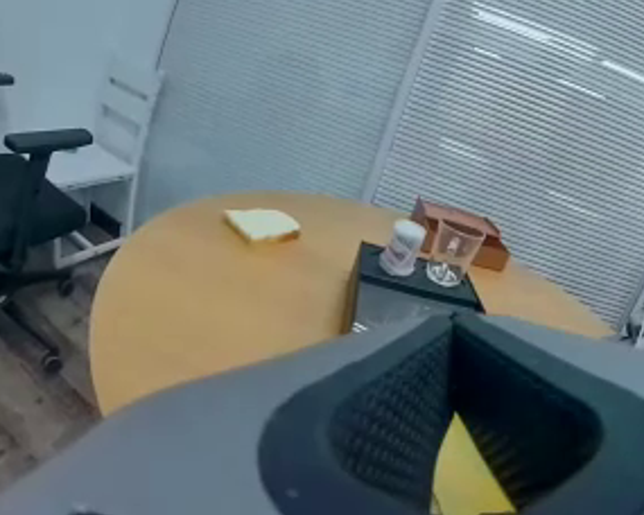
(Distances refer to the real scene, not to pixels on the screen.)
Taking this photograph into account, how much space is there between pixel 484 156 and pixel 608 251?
58.3cm

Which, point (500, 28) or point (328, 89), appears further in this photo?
point (328, 89)

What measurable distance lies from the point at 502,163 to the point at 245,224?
0.816 m

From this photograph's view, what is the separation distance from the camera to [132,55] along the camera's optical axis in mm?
1385

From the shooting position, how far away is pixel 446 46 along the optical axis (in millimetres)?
901

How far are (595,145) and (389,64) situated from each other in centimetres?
77.0

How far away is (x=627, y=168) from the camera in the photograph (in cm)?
81.2

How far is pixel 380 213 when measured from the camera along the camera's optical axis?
102.9 cm

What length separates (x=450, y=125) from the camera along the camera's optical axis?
99.7 centimetres

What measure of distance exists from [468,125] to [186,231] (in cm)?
86.7

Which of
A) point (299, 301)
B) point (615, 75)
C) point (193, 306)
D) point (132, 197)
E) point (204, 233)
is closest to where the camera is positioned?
point (193, 306)

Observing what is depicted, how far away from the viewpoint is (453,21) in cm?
85.9

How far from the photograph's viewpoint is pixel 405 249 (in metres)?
0.522

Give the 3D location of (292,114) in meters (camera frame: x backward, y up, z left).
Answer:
(-1.213, 0.511, 0.129)

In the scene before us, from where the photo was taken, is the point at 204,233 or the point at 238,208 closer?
the point at 204,233

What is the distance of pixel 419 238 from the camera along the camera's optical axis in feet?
1.705

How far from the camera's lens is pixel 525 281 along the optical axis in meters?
0.820

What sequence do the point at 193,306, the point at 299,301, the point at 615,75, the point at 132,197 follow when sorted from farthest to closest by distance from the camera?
the point at 132,197 > the point at 615,75 > the point at 299,301 > the point at 193,306

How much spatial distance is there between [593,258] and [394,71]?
98.3 centimetres

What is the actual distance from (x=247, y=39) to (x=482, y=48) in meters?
0.898

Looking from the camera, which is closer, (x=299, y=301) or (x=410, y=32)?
(x=299, y=301)

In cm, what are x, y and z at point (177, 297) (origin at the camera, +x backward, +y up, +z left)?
(-49.4, -5.8, 19.4)

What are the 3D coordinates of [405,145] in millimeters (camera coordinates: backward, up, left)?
(-1083, 368, -269)
